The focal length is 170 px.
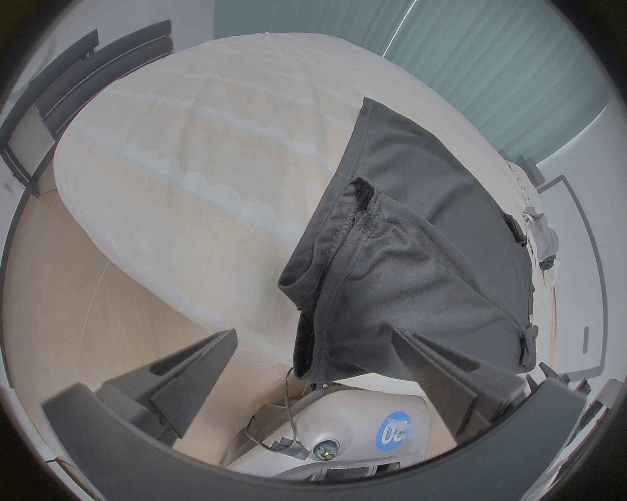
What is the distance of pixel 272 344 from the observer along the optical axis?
0.10m

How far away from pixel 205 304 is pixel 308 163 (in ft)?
0.43

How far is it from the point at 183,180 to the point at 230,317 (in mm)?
103

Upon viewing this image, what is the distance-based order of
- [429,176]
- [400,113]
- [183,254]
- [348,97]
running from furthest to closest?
[400,113]
[348,97]
[429,176]
[183,254]

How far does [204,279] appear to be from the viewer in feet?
0.31

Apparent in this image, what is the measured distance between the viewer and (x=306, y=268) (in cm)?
10.9

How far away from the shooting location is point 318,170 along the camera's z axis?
0.439 ft

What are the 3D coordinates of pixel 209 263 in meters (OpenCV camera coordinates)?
(-0.064, 0.008, 0.095)

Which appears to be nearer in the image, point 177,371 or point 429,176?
point 177,371

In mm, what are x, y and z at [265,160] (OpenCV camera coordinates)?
(-37, -71, 122)

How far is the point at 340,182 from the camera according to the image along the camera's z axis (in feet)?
0.45

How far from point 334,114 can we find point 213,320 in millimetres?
242

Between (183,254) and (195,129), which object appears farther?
(195,129)

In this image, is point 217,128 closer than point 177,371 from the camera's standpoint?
No

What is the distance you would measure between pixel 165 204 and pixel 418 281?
0.20 m

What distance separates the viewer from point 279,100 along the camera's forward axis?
15.3 cm

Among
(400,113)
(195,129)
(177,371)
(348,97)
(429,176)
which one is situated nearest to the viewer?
(177,371)

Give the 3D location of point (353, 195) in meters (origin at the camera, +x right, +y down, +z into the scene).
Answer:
(0.033, -0.045, 0.132)

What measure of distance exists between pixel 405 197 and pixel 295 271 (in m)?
0.13

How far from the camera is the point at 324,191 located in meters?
0.13

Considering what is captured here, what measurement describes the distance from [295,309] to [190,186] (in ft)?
0.37

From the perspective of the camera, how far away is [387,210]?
0.13m

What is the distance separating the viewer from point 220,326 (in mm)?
98
